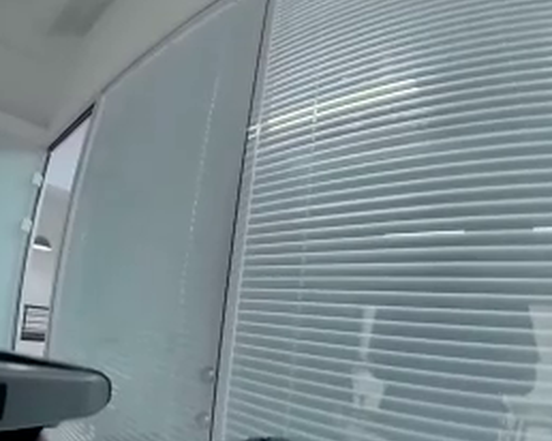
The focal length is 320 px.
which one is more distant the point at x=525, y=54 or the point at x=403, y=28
the point at x=403, y=28
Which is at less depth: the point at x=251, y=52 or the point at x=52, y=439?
the point at x=251, y=52
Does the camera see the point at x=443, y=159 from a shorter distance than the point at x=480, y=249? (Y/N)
N
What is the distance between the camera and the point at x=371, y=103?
60.1 cm
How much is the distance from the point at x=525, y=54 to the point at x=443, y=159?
24.7 cm
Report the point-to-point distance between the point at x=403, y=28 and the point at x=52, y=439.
187.1 cm
